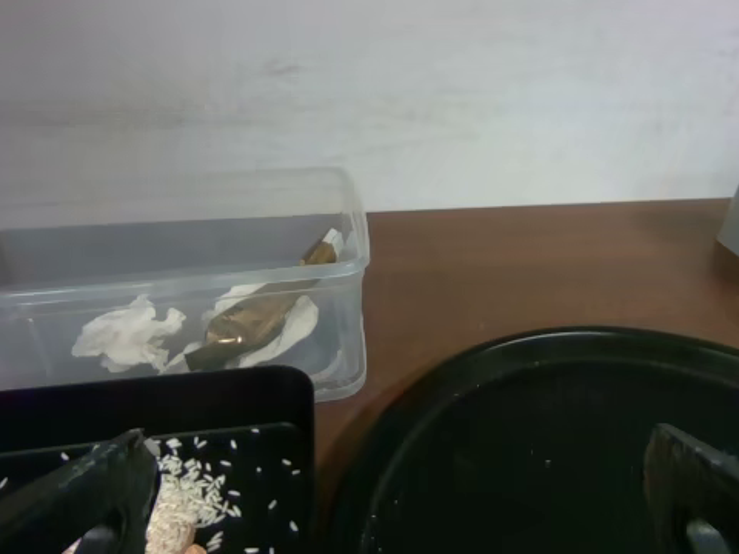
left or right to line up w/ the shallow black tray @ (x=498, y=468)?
Right
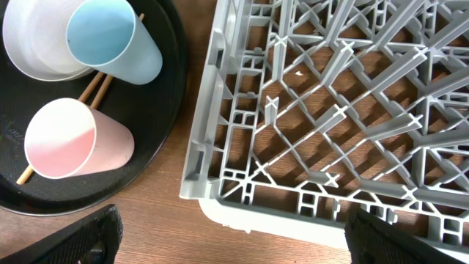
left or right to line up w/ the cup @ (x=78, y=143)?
Left
